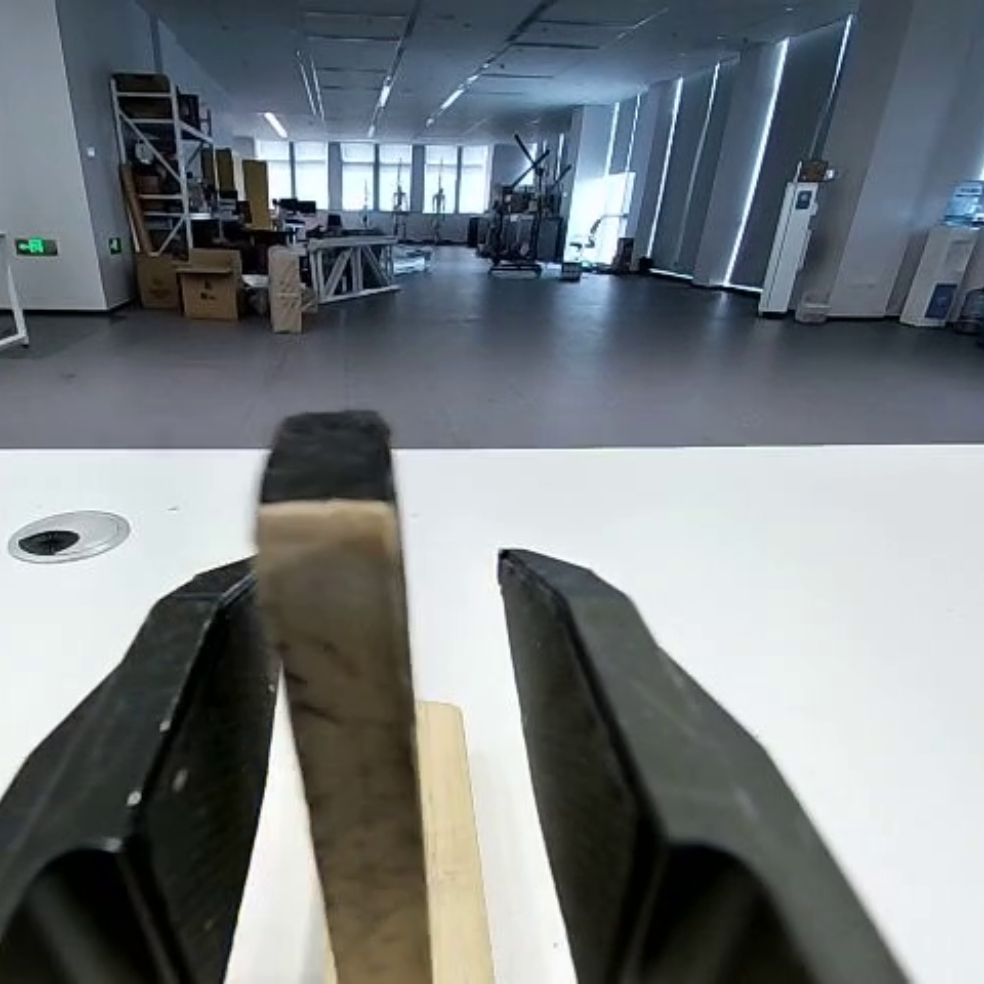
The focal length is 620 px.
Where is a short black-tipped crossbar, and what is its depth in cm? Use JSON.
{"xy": [339, 679], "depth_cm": 6.3}
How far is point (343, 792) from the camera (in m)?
0.070
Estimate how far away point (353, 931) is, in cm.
8.2
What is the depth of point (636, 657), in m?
0.066
